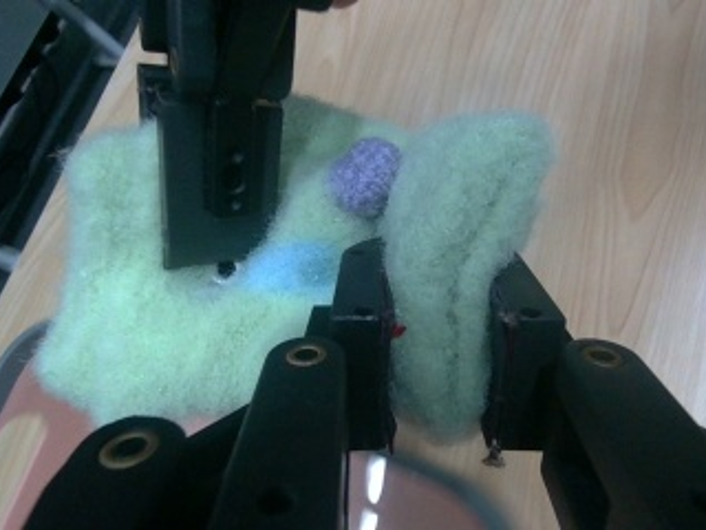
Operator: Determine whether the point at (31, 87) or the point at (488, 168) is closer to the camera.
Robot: The point at (488, 168).
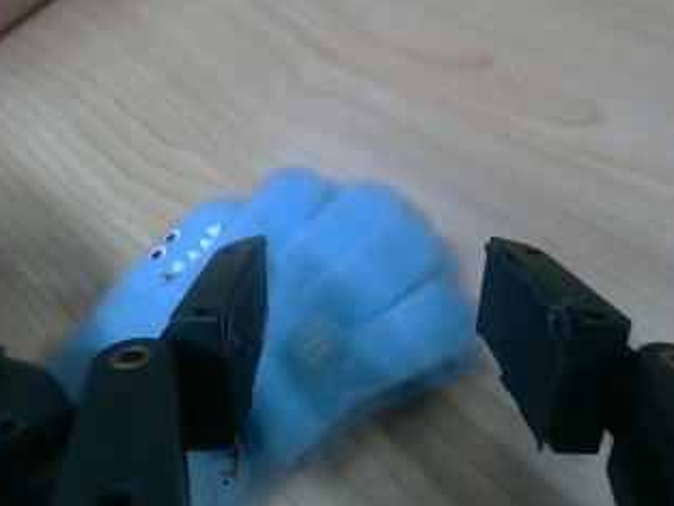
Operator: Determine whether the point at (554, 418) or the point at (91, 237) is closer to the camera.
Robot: The point at (554, 418).
